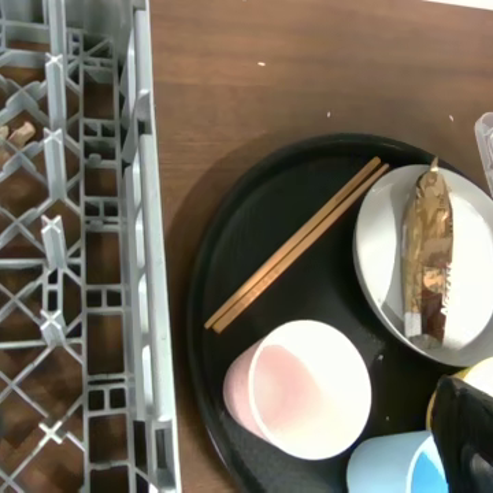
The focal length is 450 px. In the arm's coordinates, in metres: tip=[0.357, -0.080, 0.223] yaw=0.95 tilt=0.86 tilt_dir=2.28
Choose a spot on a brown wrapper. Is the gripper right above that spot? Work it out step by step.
Brown wrapper: pixel (427, 244)
Going straight down, the gripper lands at: (139, 413)
Gap right in the picture ≈ 0.240 m
Gap up in the picture ≈ 0.139 m
Picture right, in the arm's axes = (cos(yaw), sin(yaw)) = (cos(0.95), sin(0.95)) = (0.582, 0.813)
Picture up, in the arm's axes = (-sin(yaw), cos(yaw)) = (-0.813, 0.582)
Move = gap right × picture right + gap up × picture up = 0.240 × (0.582, 0.813) + 0.139 × (-0.813, 0.582) = (0.027, 0.276) m
Target = tip + move = (0.357, -0.080) + (0.027, 0.276) = (0.384, 0.196) m
Distance to move = √(0.027² + 0.276²) = 0.277 m
Lined up (within 0.02 m)? 0.277 ≥ 0.02, so no
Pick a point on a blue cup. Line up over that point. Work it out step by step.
Blue cup: pixel (393, 466)
Going straight down, the gripper lands at: (139, 413)
Gap right in the picture ≈ 0.161 m
Gap up in the picture ≈ -0.030 m
Picture right, in the arm's axes = (cos(yaw), sin(yaw)) = (cos(0.95), sin(0.95)) = (0.582, 0.813)
Picture up, in the arm's axes = (-sin(yaw), cos(yaw)) = (-0.813, 0.582)
Move = gap right × picture right + gap up × picture up = 0.161 × (0.582, 0.813) + (-0.030) × (-0.813, 0.582) = (0.118, 0.113) m
Target = tip + move = (0.357, -0.080) + (0.118, 0.113) = (0.475, 0.033) m
Distance to move = √(0.118² + 0.113²) = 0.163 m
Lined up before the move (within 0.02 m)? 0.163 ≥ 0.02, so no
